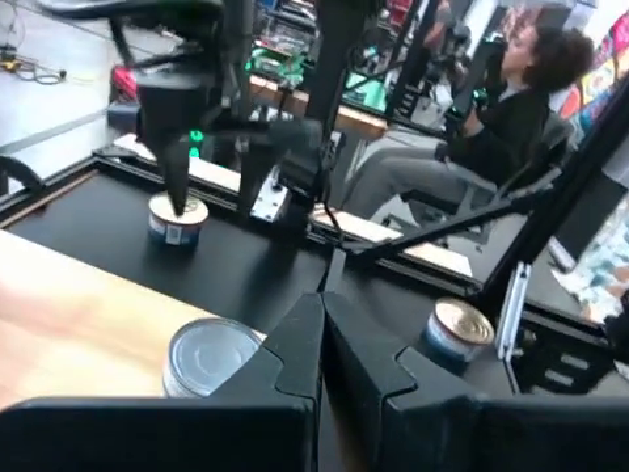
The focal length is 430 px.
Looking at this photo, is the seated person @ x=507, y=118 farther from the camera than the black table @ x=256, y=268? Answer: Yes.
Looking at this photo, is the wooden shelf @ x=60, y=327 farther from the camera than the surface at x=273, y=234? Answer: No.
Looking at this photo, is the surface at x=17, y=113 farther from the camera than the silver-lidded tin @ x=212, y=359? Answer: Yes.
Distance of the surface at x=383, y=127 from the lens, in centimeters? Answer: About 175.7 centimeters.
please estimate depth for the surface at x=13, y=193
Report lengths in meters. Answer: That's 0.591 meters.
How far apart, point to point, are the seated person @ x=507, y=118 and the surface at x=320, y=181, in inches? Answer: ~59.7 inches
